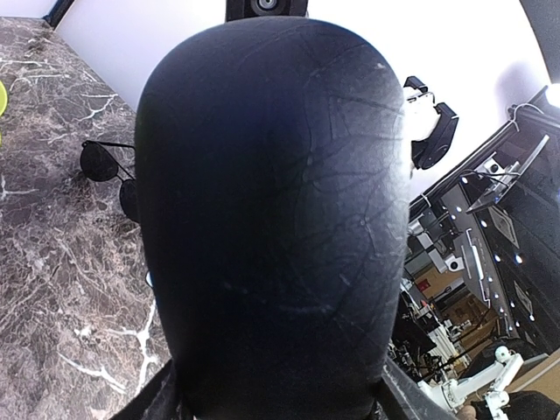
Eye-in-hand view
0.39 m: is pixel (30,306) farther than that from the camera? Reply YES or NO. NO
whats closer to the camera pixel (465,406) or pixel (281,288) Pixel (281,288), it seems.
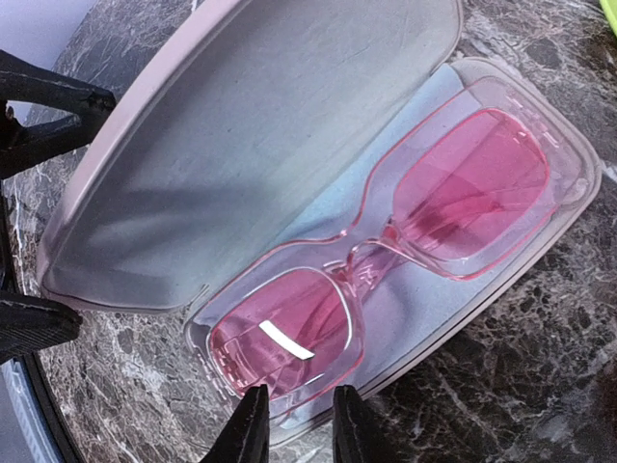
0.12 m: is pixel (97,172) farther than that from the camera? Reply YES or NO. NO
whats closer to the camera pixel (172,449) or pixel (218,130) Pixel (218,130), it seems.
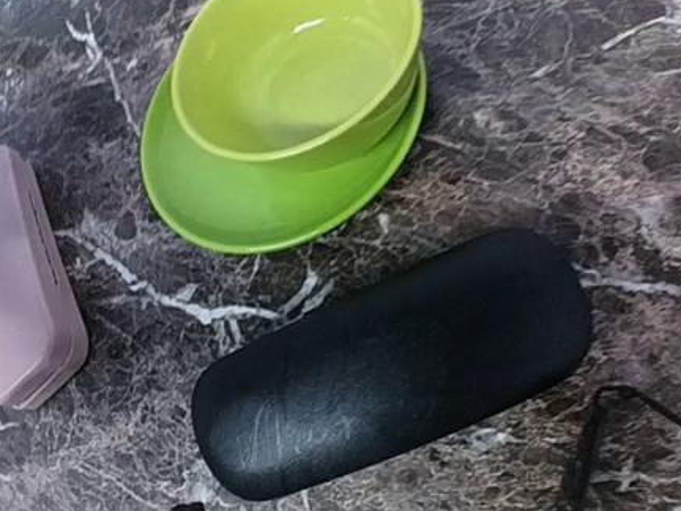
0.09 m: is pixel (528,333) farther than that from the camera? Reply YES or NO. YES
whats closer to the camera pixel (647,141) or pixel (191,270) Pixel (647,141), it seems.
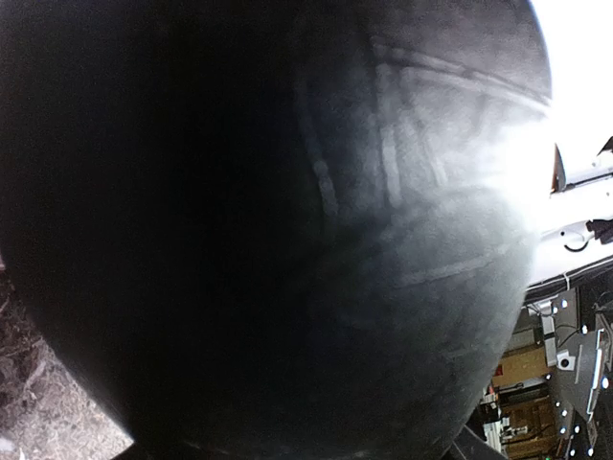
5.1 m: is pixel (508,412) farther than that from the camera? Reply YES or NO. NO
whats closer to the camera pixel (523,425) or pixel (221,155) Pixel (221,155), it seems.
